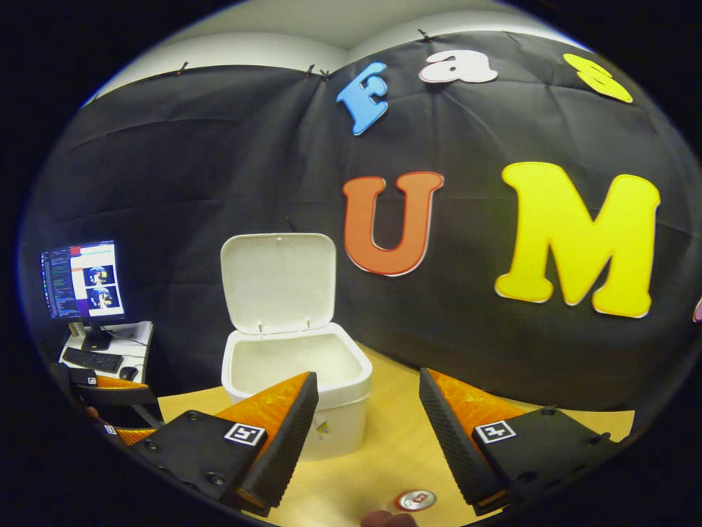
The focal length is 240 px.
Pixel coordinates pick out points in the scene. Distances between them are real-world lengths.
Work out how far the spot at pixel <346, 247> is from the spot at pixel <265, 261>. I get 30.4 cm.
What is the distance between the spot at pixel <396, 365> and the spot at pixel <386, 307>, measured point to point? 24.1 cm or so.
The spot at pixel <346, 247> is it farther from camera than the spot at pixel <322, 407>? (Y/N) Y
Looking at this photo, what's the depth of the spot at pixel <464, 280>? I'd say 41.9 cm.
How much more remote from the camera is the spot at pixel <386, 307> than the spot at pixel <265, 261>? 23.6 cm, approximately.
Find the distance between the spot at pixel <396, 365> and the camera. Maybe 63.7 cm.
In this picture, how far from the camera is the spot at pixel <320, 123>? Roughly 58.3 cm from the viewpoint.
